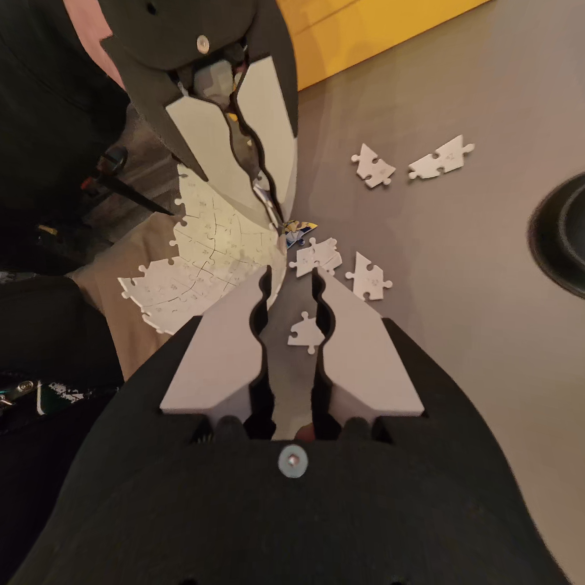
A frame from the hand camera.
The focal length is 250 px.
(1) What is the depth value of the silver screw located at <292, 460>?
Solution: about 2.1 inches
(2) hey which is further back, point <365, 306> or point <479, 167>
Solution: point <479, 167>
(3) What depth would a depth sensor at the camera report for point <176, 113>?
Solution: about 5.3 inches
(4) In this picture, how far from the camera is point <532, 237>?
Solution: about 6.3 inches
